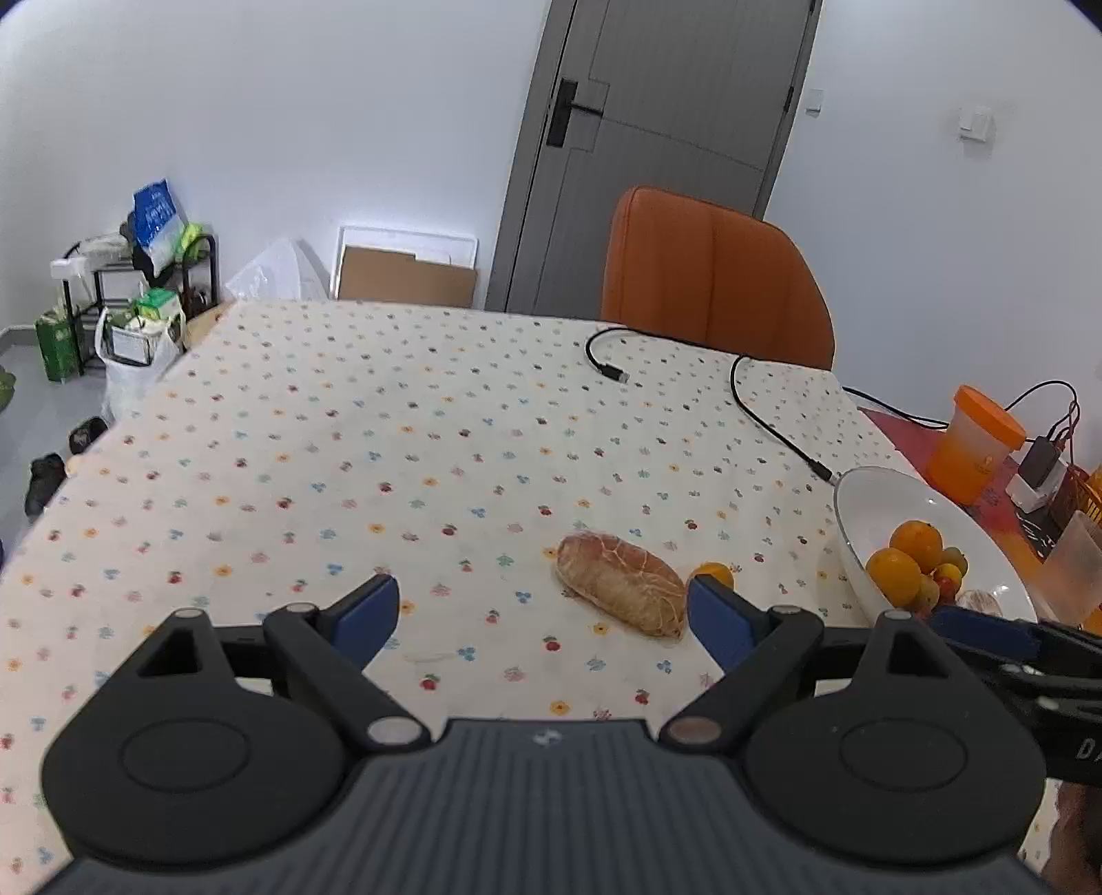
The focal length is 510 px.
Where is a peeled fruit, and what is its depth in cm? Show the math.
Position in the image: (622, 584)
Edges: (607, 613), (643, 548)
Apparent size = √((643 - 607)² + (613 - 548)²) = 74 px
Real size ≈ 3.6 cm
Depth = focal length × real size / apparent size = 510 × 3.6 / 74 = 24.8 cm
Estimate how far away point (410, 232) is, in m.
1.508
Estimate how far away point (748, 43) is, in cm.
118.4
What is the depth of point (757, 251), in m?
0.701
